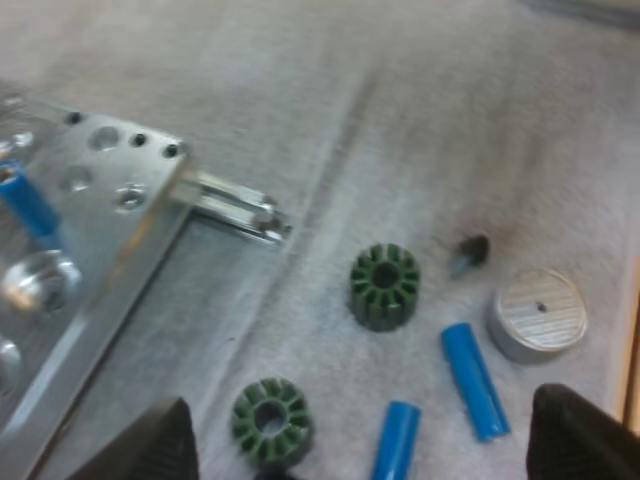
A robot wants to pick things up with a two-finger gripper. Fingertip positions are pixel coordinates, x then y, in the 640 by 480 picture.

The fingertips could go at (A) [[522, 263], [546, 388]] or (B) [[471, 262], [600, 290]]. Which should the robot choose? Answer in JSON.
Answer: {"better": "A", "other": "slips"}

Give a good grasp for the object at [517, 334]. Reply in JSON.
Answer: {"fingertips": [[478, 288], [588, 360]]}

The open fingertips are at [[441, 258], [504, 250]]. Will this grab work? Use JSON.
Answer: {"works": true}

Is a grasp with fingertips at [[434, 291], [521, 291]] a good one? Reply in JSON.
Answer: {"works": false, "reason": "misses"}

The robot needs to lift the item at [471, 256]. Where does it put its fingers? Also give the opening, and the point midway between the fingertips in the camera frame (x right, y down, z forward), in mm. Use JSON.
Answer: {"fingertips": [[442, 244], [503, 266]], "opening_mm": 39, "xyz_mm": [86, 3, 375]}

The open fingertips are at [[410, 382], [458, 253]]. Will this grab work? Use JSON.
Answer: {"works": false, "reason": "slips"}

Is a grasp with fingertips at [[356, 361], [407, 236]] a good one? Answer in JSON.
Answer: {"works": true}

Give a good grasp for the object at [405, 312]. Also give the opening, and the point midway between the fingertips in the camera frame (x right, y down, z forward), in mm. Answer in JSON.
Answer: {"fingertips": [[331, 290], [434, 301]], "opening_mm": 61, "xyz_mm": [30, 26, 358]}

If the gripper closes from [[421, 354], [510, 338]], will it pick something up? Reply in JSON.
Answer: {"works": false, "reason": "blocked"}

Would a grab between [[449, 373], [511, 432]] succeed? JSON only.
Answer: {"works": false, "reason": "finger_hits_object"}

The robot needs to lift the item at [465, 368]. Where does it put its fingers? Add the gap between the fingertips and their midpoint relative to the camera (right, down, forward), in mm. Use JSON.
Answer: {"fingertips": [[456, 320], [488, 453]], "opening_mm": 75, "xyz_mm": [77, 73, 338]}

